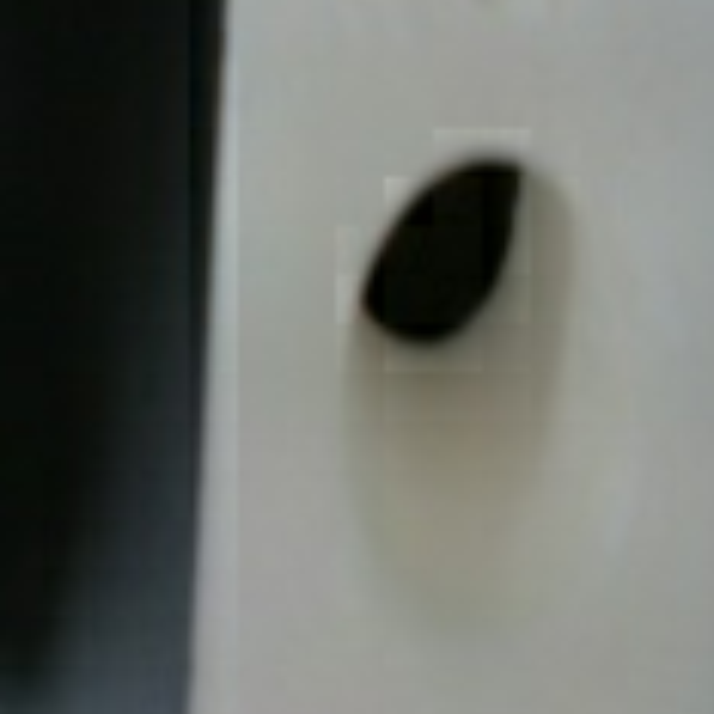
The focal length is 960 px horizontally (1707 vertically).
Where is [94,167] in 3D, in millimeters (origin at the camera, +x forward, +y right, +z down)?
(81, -23, -9)

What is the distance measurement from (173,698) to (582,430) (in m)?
0.047

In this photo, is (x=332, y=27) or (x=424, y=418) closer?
(x=332, y=27)

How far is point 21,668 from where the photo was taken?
0.291 feet

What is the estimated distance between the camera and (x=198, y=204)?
82 mm

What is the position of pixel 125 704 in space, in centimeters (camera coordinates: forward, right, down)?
(9.0, -2.2, 1.9)

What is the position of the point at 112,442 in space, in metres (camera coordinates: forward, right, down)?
(0.085, -0.022, 0.004)

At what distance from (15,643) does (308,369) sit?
4.7cm

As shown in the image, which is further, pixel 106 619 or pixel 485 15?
pixel 106 619

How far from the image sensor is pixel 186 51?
0.080m

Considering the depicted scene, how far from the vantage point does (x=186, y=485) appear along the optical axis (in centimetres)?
8.7

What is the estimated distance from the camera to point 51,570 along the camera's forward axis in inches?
3.44

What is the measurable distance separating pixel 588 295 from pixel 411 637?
15 mm

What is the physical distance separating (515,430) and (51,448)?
0.042 meters

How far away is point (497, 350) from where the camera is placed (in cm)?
7.8

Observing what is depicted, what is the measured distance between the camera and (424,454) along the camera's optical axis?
69 millimetres

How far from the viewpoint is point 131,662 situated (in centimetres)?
8.9

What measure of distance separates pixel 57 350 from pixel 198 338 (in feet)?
0.041

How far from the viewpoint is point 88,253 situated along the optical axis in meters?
0.082

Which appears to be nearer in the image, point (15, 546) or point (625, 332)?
point (625, 332)
